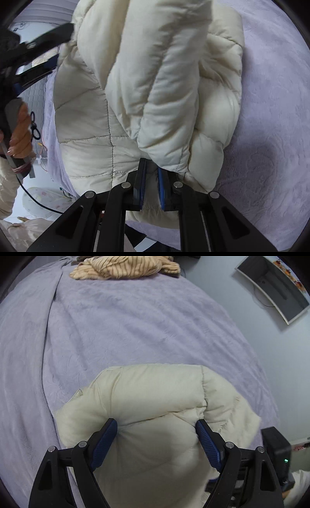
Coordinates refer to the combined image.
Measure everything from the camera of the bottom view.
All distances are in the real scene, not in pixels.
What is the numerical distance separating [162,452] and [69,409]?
11.3cm

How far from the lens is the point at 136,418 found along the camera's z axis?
0.392ft

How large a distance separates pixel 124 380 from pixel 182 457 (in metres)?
0.10

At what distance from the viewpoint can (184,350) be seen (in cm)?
25.2

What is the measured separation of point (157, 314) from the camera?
26.8 cm

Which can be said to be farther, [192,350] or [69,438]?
[192,350]

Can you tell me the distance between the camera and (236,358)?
30.7cm

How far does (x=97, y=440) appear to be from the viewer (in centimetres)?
7.5

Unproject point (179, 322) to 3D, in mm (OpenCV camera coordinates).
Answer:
(64, -177, 285)

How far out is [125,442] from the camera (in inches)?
4.39

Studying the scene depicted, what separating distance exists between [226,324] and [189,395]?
422 millimetres

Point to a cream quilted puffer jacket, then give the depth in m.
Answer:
(155,411), 0.121 m

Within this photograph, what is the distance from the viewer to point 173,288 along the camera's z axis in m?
0.35

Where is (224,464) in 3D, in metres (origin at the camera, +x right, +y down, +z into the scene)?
(0.045, 0.050, 0.058)

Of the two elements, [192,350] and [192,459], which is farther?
[192,350]

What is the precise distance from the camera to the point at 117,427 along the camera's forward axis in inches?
4.44

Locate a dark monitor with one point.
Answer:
(275, 289)

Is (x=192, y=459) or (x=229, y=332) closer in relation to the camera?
(x=192, y=459)

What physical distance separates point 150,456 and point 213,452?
0.06 metres
